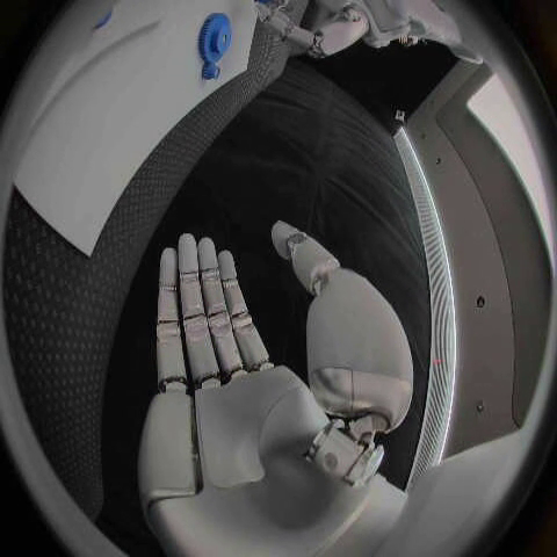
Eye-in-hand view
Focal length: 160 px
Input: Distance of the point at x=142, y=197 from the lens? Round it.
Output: 15 centimetres.
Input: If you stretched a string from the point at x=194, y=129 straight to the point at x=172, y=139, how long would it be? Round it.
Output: 6 centimetres.
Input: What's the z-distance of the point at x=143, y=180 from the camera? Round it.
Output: 14 centimetres.
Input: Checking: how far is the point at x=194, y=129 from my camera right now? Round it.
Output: 19 centimetres.
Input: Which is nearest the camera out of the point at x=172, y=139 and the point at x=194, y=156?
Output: The point at x=172, y=139.
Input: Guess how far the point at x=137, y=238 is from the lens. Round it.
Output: 16 centimetres.
